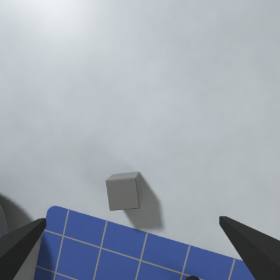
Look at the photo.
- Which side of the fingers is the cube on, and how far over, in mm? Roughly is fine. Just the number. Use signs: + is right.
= -7
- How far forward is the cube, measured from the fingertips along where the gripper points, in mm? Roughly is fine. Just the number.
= 60
